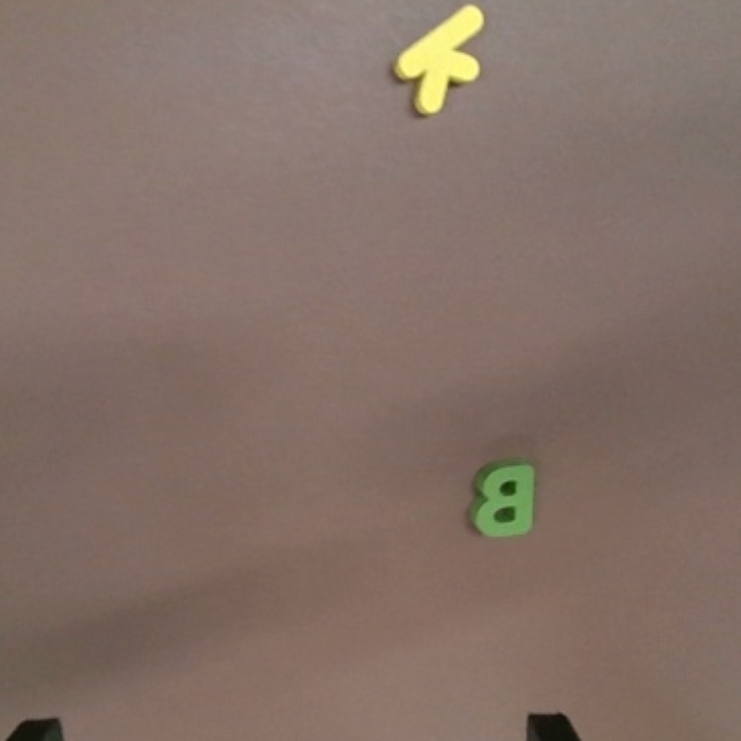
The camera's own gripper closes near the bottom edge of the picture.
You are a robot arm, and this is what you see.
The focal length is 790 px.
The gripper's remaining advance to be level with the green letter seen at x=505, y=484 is 0.17 metres.
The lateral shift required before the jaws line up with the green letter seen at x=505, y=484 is 0.08 metres to the right.
